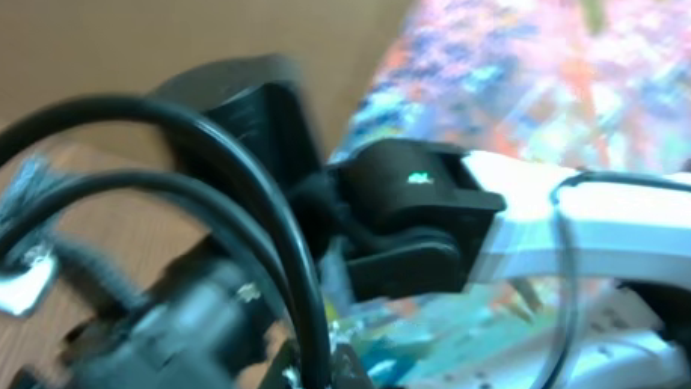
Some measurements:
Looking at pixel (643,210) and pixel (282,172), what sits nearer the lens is pixel (282,172).
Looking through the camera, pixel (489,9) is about 80 centimeters away.
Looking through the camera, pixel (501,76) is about 87 centimeters away.
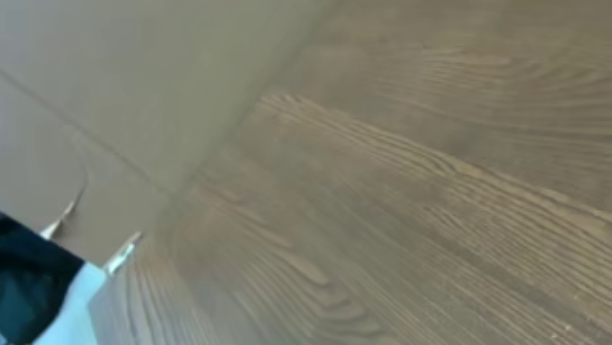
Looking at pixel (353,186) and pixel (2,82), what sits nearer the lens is pixel (353,186).
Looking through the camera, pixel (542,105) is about 52 centimeters away.
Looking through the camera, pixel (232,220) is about 81 centimeters away.
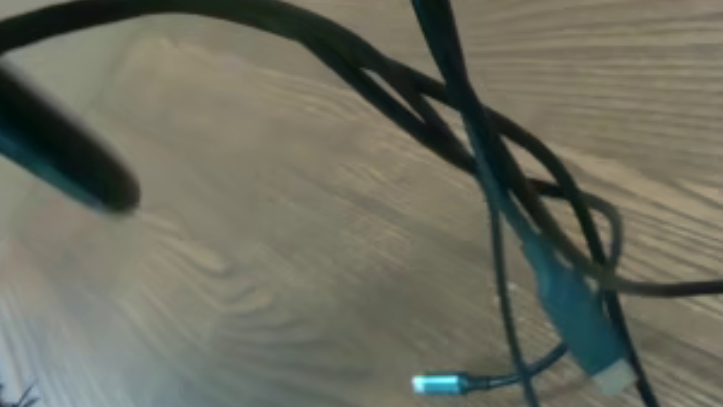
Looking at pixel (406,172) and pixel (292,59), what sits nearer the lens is pixel (406,172).
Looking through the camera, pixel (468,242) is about 45 centimeters away.
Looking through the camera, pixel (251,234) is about 60 centimeters away.
